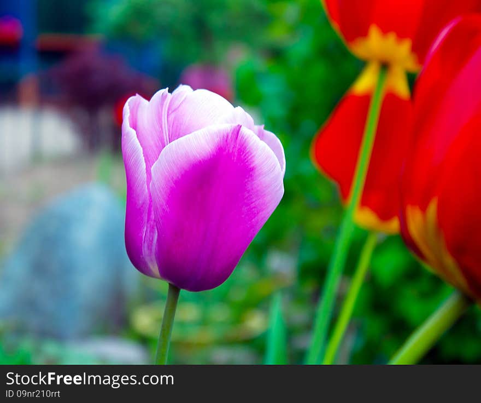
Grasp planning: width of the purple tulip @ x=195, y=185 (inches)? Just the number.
1.9
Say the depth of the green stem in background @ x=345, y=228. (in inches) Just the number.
17.3
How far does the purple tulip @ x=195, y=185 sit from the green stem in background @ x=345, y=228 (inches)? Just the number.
3.9
